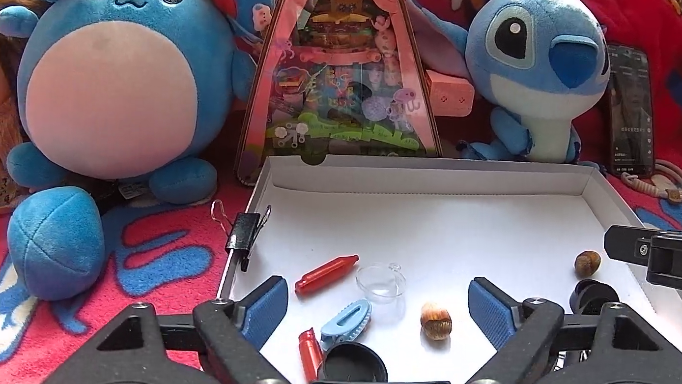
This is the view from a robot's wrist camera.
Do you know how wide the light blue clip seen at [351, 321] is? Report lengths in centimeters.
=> Close to 1.6cm.
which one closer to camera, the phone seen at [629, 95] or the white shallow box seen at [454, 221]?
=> It's the white shallow box.
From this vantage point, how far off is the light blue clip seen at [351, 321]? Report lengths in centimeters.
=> It's about 18.8cm away.
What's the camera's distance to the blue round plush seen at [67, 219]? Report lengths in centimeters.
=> Its depth is about 16.9cm.
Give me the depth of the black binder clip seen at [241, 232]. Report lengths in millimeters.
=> That's 207mm.
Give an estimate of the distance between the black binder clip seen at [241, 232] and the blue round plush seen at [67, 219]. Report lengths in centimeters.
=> I get 12.3cm.
